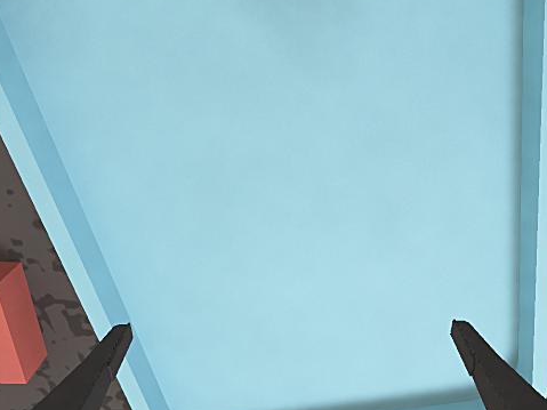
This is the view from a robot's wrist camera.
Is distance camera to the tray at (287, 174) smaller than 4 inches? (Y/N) N
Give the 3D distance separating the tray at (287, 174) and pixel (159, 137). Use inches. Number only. 1.9
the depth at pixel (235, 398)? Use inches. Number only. 8.6
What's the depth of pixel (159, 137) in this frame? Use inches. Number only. 6.7
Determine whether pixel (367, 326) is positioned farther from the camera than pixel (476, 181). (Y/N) Y
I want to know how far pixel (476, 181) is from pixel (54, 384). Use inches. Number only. 8.4
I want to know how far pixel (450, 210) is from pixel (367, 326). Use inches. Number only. 2.5
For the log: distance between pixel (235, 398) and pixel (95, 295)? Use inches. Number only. 3.4
